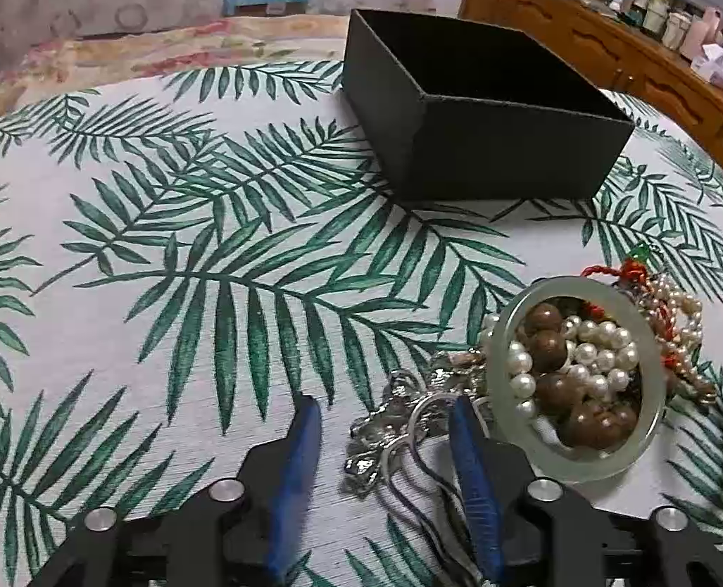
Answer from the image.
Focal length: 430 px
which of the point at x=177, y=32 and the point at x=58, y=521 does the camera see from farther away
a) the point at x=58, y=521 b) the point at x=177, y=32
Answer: b) the point at x=177, y=32
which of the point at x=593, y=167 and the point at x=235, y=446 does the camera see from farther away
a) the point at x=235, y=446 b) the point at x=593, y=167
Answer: b) the point at x=593, y=167
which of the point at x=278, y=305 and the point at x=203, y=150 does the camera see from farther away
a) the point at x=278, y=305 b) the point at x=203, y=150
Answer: b) the point at x=203, y=150
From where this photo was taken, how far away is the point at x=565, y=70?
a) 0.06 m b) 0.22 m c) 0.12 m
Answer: b) 0.22 m
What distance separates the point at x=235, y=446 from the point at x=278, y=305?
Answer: 0.05 m
